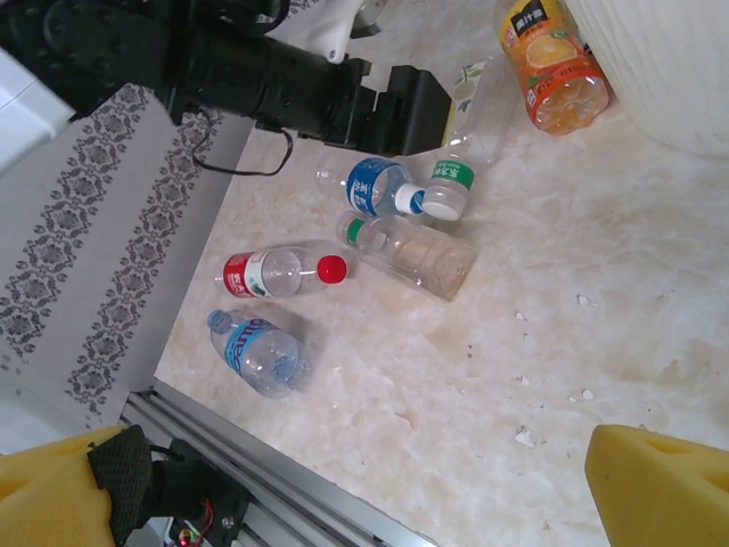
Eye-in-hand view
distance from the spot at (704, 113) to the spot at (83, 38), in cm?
36.1 cm

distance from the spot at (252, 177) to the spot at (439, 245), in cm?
47.9 cm

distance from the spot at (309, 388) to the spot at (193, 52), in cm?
36.1 cm

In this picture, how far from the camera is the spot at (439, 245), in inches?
16.6 in

